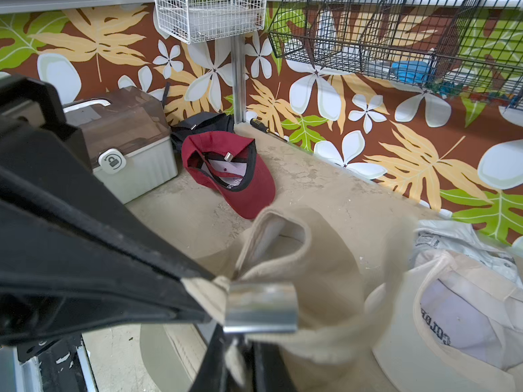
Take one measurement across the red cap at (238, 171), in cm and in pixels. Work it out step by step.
Real size ≈ 25.5 cm
Endpoints: (192, 135), (273, 198)
Apparent size = √((273 - 192)² + (198 - 135)²) = 103 px
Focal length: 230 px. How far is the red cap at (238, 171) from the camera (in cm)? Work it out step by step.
Distance from the camera = focal length · real size / apparent size = 230 · 25.5 / 103 = 56.9 cm
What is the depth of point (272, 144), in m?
0.798
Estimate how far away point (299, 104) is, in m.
0.745
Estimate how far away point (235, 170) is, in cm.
62.2
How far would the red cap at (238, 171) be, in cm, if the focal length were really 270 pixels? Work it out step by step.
Distance from the camera = focal length · real size / apparent size = 270 · 25.5 / 103 = 66.8 cm
